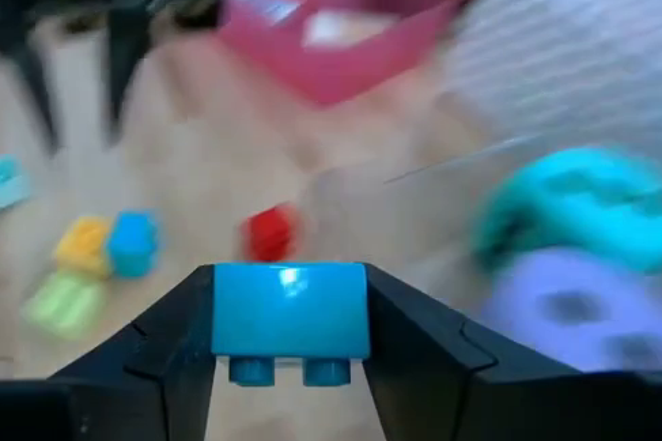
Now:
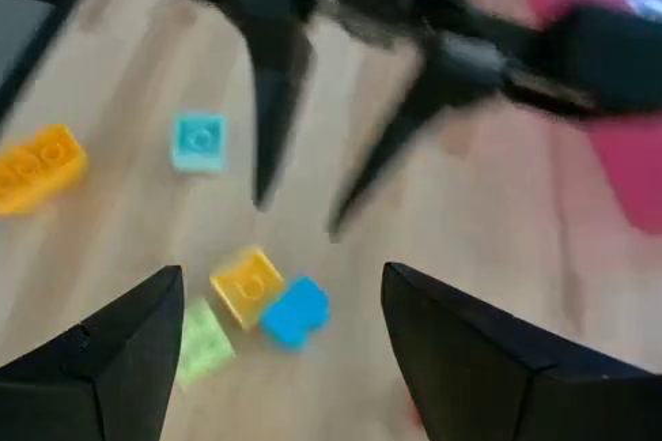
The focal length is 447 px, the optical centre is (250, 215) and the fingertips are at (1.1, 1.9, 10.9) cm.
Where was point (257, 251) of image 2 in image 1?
[82, 215]
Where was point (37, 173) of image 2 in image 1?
out of view
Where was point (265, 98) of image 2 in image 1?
[26, 67]
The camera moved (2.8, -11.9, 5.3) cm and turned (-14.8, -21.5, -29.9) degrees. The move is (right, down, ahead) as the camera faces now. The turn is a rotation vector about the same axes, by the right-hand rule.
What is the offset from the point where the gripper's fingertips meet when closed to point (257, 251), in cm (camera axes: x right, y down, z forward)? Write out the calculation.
In image 1: (82, 215)
Lens distortion: small
Without the rotation = (82, 215) rotated by (14.8, 21.5, 29.9) degrees = (299, 63)
Disparity in y = 63 − 251 = -188 px
Pixels from centre = 63 − 215 = -152 px
Depth = (focal length × move down − pixels from centre × move ahead) / disparity = (447 × (-11.9) − (-152) × 5.3) / (-188) = (-5319.3 − (-805.6)) / (-188) = -4513.7 / (-188) = 24.0 cm
Right of the camera = (x − centre x) × depth / focal length = (257 − 250) × 24.0 / 447 = 0.4 cm
Down from the camera = (y − centre y) × depth / focal length = (251 − 215) × 24.0 / 447 = 1.9 cm
From the fingertips = (right, down, depth) − fingertips = (0.4, 1.9, 24.0) − (1.1, 1.9, 10.9) = (-0.7, 0.0, 13.1) cm
Would closing now pinch that exact spot? no
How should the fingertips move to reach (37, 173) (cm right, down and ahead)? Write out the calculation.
In image 1: out of view, so can't triangulate
Depth ≈ 26.4 cm
Right of the camera = (x − centre x) × depth / focal length = (37 − 250) × 26.4 / 447 = -12.6 cm
Down from the camera = (y − centre y) × depth / focal length = (173 − 215) × 26.4 / 447 = -2.5 cm
From the fingertips = (right, down, depth) − fingertips = (-12.6, -2.5, 26.4) − (1.1, 1.9, 10.9) = (-13.7, -4.4, 15.5) cm
Would closing now pinch that exact spot? no
